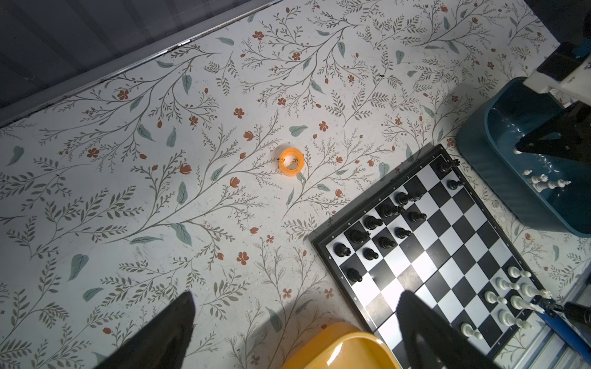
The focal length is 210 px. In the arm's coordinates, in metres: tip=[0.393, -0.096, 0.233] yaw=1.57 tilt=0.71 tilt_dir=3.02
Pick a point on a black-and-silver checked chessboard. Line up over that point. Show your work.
Black-and-silver checked chessboard: pixel (448, 262)
Where the gripper would land: (278, 258)
Gap right in the picture ≈ 0.264 m
Gap up in the picture ≈ -0.010 m
Picture right, in the arm's axes = (cos(yaw), sin(yaw)) = (cos(1.57), sin(1.57)) = (0.001, 1.000)
Picture up, in the arm's axes = (-sin(yaw), cos(yaw)) = (-1.000, 0.001)
Move = gap right × picture right + gap up × picture up = 0.264 × (0.001, 1.000) + (-0.010) × (-1.000, 0.001) = (0.010, 0.264) m
Target = tip + move = (0.393, -0.096) + (0.010, 0.264) = (0.403, 0.168) m
Distance to move = √(0.010² + 0.264²) = 0.264 m
Already lined up (within 0.02 m)? 0.264 ≥ 0.02, so no
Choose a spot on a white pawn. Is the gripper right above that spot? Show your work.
White pawn: pixel (491, 297)
Where the gripper would land: (278, 258)
Gap right in the picture ≈ 0.322 m
Gap up in the picture ≈ -0.059 m
Picture right, in the arm's axes = (cos(yaw), sin(yaw)) = (cos(1.57), sin(1.57)) = (0.001, 1.000)
Picture up, in the arm's axes = (-sin(yaw), cos(yaw)) = (-1.000, 0.001)
Move = gap right × picture right + gap up × picture up = 0.322 × (0.001, 1.000) + (-0.059) × (-1.000, 0.001) = (0.059, 0.322) m
Target = tip + move = (0.393, -0.096) + (0.059, 0.322) = (0.452, 0.226) m
Distance to move = √(0.059² + 0.322²) = 0.327 m
Lined up (within 0.02 m)? 0.327 ≥ 0.02, so no
